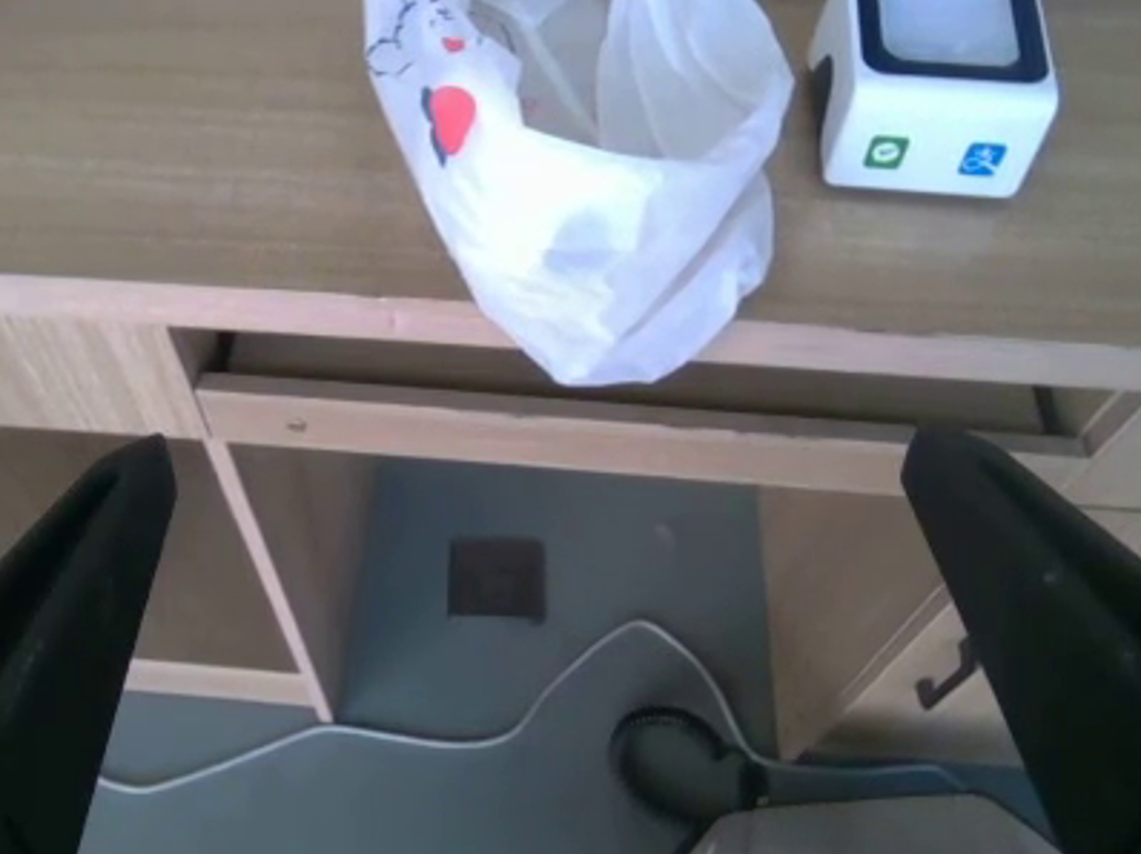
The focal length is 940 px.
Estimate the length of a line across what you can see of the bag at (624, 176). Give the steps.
True span ≈ 15.1 cm
Edge pixels: (414, 176), (761, 176)
Span in pixels = 761 - 414 = 347 px
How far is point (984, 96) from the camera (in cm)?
43.5
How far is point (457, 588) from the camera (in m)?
1.16
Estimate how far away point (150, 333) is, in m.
0.51
